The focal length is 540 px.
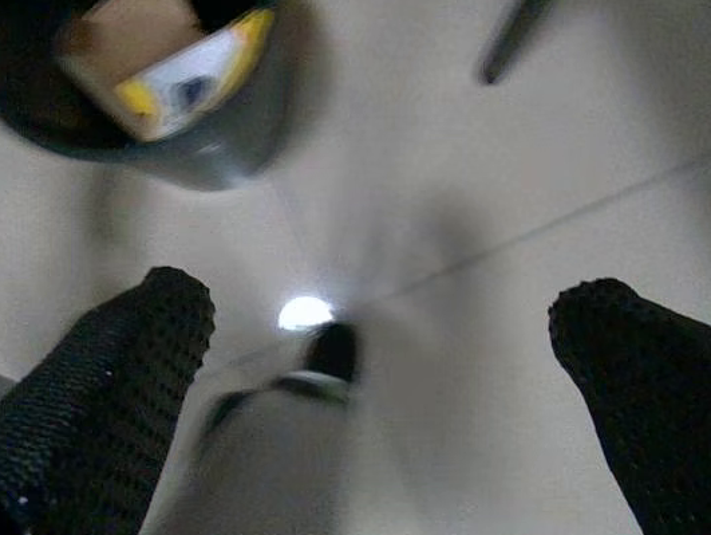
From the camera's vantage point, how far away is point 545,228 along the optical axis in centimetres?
61.7

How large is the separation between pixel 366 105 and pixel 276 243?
191 millimetres

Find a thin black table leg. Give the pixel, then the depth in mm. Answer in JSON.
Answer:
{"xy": [530, 7], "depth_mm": 460}

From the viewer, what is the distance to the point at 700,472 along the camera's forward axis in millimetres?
66

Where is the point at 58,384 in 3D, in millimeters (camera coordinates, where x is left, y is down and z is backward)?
(35, 14, -63)

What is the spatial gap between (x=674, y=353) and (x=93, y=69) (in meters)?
0.591

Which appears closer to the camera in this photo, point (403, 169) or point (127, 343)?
point (127, 343)

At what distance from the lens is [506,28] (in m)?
0.506

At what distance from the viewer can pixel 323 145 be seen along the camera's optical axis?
61.8 cm

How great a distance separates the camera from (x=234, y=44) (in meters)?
0.476

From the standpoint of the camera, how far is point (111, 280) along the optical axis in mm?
624

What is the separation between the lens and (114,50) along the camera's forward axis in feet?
1.749

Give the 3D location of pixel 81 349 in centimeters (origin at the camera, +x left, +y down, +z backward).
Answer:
(3.6, 1.1, -6.9)

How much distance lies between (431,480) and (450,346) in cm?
15.4

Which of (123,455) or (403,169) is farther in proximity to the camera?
(403,169)

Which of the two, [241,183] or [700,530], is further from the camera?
[241,183]

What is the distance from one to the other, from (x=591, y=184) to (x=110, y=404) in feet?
2.097

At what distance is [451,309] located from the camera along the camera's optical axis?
2.033 ft
